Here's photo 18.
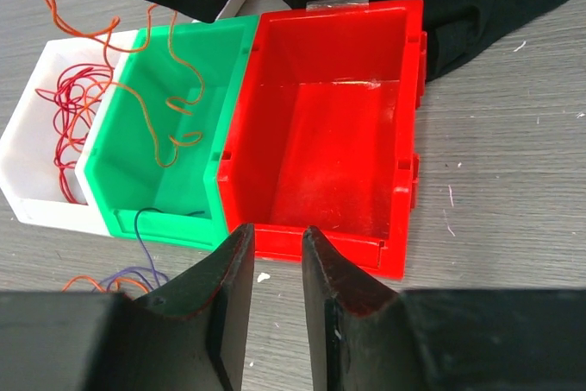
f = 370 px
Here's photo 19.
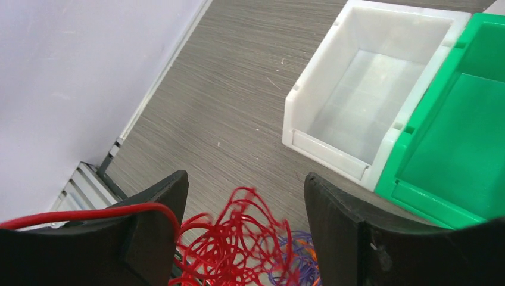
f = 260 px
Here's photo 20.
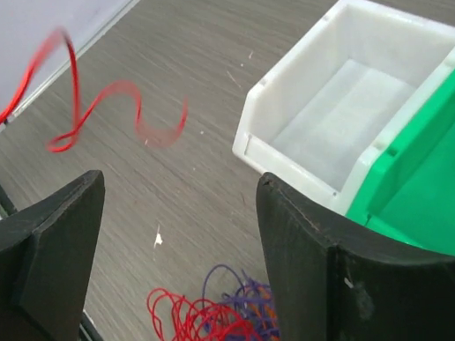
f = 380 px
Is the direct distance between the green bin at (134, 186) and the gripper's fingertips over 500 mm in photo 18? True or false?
false
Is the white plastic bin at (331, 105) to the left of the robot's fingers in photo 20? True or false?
false
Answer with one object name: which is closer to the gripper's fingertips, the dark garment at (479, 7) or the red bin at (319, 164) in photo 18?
red bin
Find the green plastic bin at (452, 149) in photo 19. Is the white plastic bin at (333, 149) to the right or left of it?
left
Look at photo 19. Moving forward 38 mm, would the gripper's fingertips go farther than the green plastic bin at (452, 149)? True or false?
false
